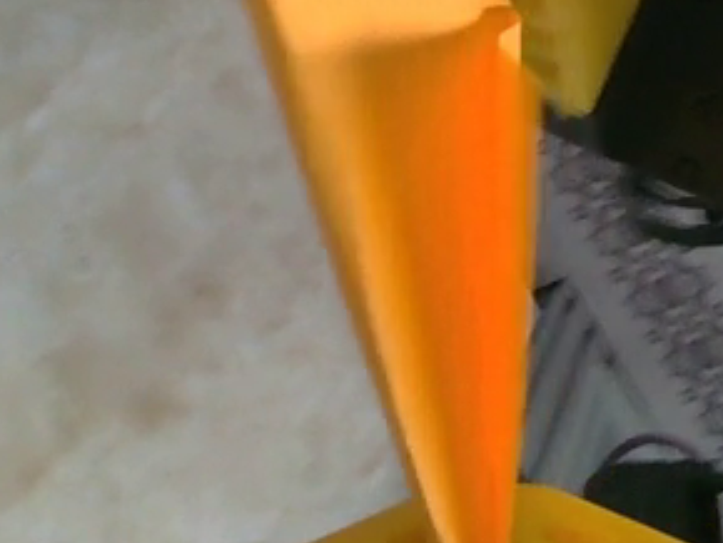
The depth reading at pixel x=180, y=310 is 0.455 m.
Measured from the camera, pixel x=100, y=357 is 0.414 m away.
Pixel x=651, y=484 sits 0.453 m from the camera.
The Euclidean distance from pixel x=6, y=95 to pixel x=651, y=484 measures 0.332 m.
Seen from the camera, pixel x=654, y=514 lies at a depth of 0.442 m.
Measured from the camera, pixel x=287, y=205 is 0.543 m away.
